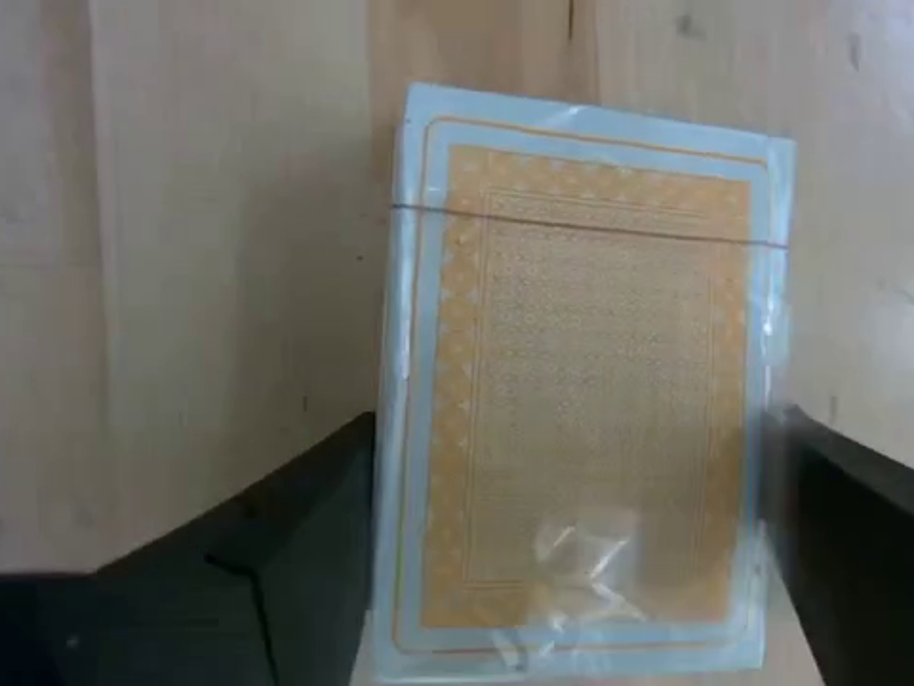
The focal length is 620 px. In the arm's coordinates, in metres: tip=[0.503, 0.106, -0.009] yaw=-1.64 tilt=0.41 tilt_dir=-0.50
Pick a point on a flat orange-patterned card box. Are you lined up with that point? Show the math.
Flat orange-patterned card box: at (570, 372)
Spot straight below the gripper: (580, 442)
Offset right in the picture ≈ -0.009 m
Offset up in the picture ≈ 0.013 m
Picture right, in the arm's axes = (cos(yaw), sin(yaw)) = (cos(-1.64), sin(-1.64)) = (-0.069, -0.998)
Picture up, in the arm's axes = (-sin(yaw), cos(yaw)) = (0.998, -0.069)
Move = offset right · picture right + offset up · picture up = -0.009 · (-0.069, -0.998) + 0.013 · (0.998, -0.069) = (0.014, 0.008) m
Target = tip + move = (0.503, 0.106) + (0.014, 0.008) = (0.517, 0.114) m
Distance to move = √(0.014² + 0.008²) = 0.016 m
Lined up (within 0.02 m)? 0.016 < 0.02, so yes
